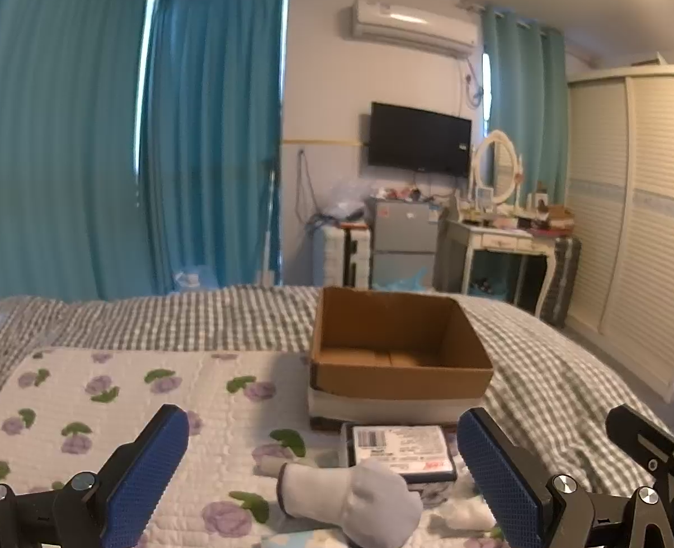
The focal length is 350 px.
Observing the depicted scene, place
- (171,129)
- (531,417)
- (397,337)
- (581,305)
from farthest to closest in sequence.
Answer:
(581,305)
(171,129)
(397,337)
(531,417)

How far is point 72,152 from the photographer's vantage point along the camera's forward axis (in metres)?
1.122

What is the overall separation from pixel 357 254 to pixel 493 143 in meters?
1.361

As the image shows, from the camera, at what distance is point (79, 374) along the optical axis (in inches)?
16.64

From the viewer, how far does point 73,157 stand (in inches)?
44.69

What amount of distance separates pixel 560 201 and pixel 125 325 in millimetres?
3007

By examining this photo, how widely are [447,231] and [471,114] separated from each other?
2.956 feet

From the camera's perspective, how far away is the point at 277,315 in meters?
0.625

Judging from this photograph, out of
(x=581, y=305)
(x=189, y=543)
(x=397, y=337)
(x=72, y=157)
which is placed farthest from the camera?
(x=581, y=305)

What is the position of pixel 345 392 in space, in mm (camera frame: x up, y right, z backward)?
(-127, 10, -356)

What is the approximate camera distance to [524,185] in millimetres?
2315

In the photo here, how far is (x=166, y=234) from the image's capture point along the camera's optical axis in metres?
2.084

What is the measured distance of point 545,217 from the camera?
211.5 centimetres

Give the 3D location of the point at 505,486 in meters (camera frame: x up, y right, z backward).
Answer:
(-0.054, 0.046, -0.070)

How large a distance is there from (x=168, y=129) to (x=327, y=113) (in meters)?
1.043

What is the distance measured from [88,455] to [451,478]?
1.332 ft

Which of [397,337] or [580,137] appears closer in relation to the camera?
[397,337]

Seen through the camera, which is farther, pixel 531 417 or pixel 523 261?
pixel 523 261

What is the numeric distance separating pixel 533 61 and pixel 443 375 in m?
2.891

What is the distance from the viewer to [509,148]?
7.179ft

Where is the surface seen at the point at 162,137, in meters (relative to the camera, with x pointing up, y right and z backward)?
(0.930, -1.120, -1.937)

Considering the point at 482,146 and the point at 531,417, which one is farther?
the point at 482,146

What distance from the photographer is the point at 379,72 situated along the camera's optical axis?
2.033 m
